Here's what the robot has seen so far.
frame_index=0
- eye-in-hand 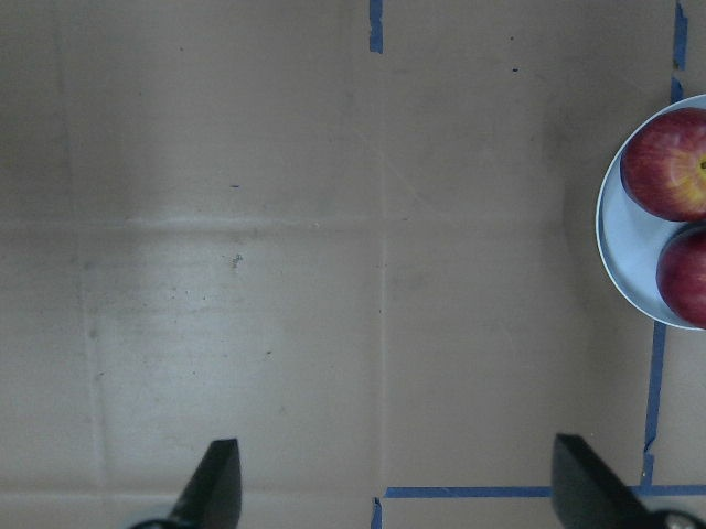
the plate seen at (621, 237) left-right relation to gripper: Right
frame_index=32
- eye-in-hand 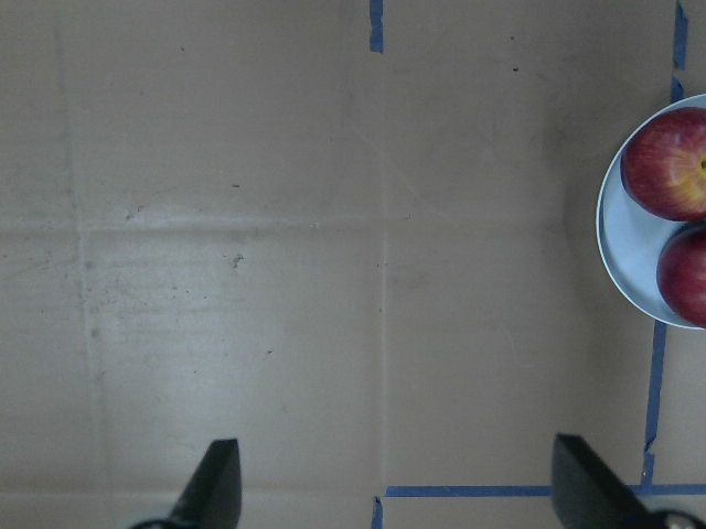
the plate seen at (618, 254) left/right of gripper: Right
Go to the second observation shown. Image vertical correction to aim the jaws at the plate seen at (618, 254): Up
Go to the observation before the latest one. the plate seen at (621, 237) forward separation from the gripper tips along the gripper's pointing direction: 10.1in
